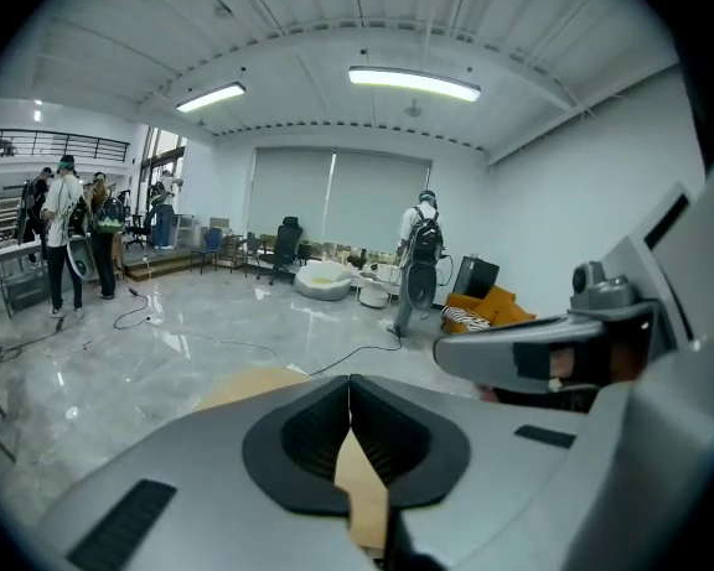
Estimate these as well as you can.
What's the depth to the surface at <290, 195>? Round it. Tell me briefly.
Somewhere near 11 feet.
How far off is the surface at <384, 124> from the surface at <290, 195>? Round it. Tell me briefly.
The distance is about 7 feet.
Is the distance from the camera to the surface at <384, 124> greater than the distance to the surface at <300, 342>? Answer yes or no.
Yes.
I'm wondering how far the surface at <497, 232> is from the surface at <229, 242>. Round it. Tell me briefly.
About 15 feet apart.
What's the depth to the surface at <497, 232>? Round it. Tell me briefly.
Looks like 8 feet.
Checking: how far is the surface at <377, 172> from my camera right now? Round it. Tell me briefly.
Roughly 10 feet from the viewpoint.
Say the depth of the surface at <386, 222>. Round it. Tell me briefly.
Approximately 11 feet.
